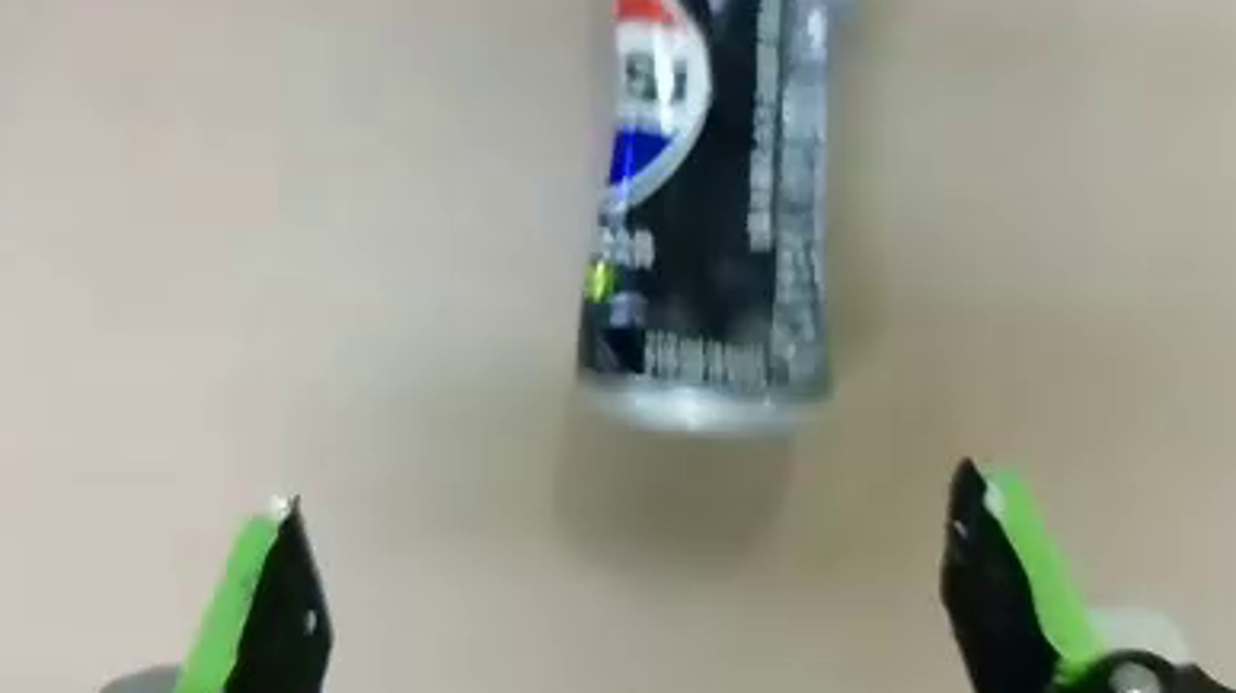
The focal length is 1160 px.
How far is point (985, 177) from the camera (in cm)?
24.8
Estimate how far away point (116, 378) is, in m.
0.27
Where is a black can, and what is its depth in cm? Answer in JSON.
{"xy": [717, 116], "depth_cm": 21.1}
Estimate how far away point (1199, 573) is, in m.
0.25
